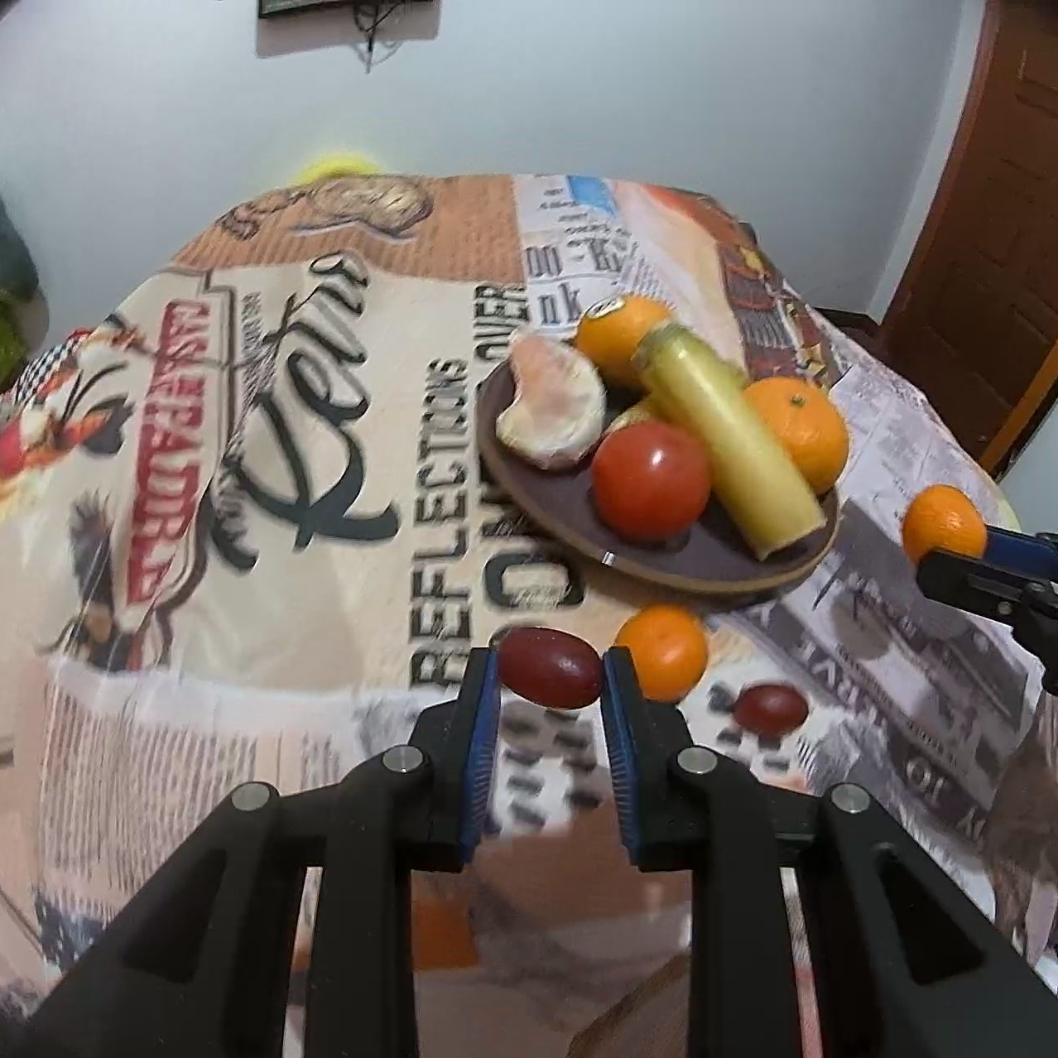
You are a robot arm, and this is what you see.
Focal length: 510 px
How far is the tomato located at 652,483 from the dark red grape located at 550,666? 3.8 inches.
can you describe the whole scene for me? a table covered with a newspaper-print cloth has a dark plate of fruit on it, plus a few loose pieces nearby. black gripper jaws in front are holding a dark red oval fruit, and another gripper at the right holds a small orange one. behind the table there's a pale wall and a brown door.
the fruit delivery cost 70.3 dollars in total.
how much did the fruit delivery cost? 70.3 dollars
Width across the tomato located at 652,483, please. 1.9 inches.
Distance of the printed newspaper-pattern cloth located at 303,463 from the lens? 8.8 inches.
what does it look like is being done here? picking up and moving fruit
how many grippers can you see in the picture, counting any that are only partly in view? two
